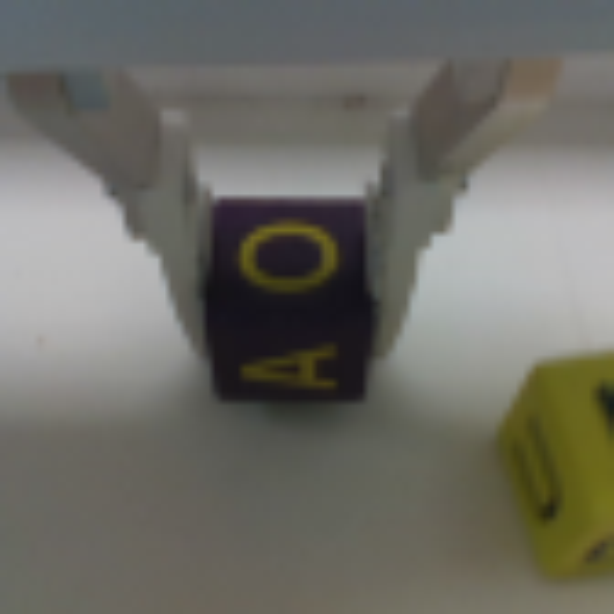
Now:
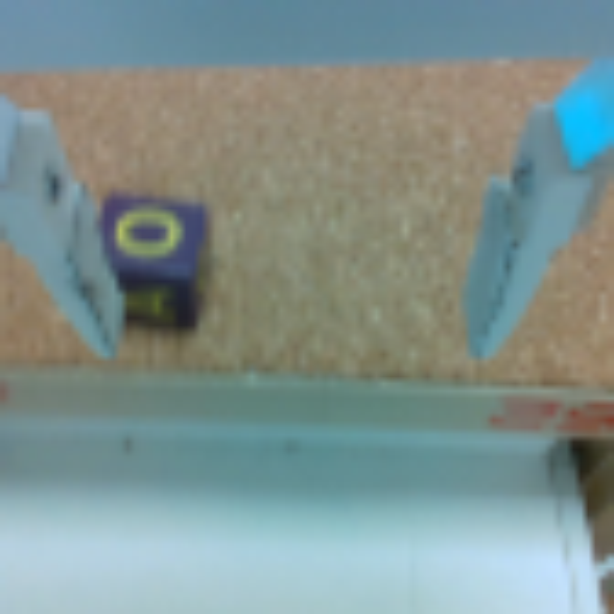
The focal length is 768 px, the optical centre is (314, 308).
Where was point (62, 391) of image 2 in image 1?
out of view
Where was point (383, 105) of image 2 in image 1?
out of view
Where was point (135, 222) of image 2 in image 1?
out of view
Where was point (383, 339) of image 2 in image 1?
out of view
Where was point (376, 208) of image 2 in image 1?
out of view
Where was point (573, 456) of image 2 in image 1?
out of view
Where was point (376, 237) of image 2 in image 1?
out of view
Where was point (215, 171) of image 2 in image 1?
out of view
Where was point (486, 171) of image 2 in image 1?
out of view
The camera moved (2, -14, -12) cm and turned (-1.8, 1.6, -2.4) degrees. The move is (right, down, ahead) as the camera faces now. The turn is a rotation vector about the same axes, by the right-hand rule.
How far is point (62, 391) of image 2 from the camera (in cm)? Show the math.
In image 1: out of view, so can't triangulate
Depth by eye ~ 28.6 cm
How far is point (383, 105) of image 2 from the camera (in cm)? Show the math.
In image 1: out of view, so can't triangulate
Depth by eye ~ 36.5 cm
